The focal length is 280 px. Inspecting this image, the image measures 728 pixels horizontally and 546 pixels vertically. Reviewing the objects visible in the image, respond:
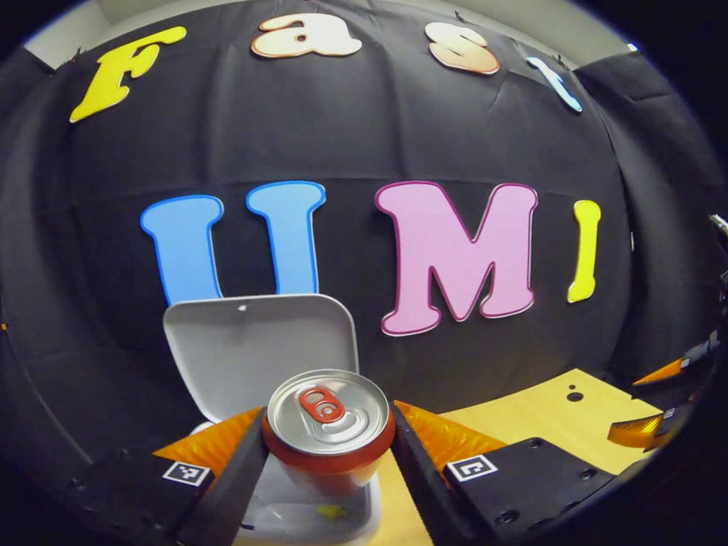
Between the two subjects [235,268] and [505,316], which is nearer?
[235,268]

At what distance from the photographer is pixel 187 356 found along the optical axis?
9.12 inches

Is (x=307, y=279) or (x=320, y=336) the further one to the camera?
(x=307, y=279)

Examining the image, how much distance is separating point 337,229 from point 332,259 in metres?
0.06

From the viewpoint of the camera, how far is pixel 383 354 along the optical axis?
0.52 metres

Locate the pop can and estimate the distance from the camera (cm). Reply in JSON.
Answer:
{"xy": [328, 429], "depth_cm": 10.1}

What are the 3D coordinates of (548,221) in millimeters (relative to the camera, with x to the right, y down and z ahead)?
(417, -124, 508)

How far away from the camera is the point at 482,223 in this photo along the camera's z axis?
486 mm

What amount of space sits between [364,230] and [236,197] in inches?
8.86

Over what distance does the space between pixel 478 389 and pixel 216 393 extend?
594mm

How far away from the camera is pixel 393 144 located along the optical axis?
1.432 feet

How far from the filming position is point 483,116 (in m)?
0.46

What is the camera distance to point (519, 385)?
608 millimetres

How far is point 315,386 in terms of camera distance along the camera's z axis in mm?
120

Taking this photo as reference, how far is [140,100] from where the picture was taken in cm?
31.2

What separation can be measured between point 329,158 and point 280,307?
320 mm

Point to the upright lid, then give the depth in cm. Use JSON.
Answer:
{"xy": [258, 353], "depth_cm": 24.4}

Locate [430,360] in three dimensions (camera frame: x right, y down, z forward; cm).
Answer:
(14.3, 20.7, 54.4)
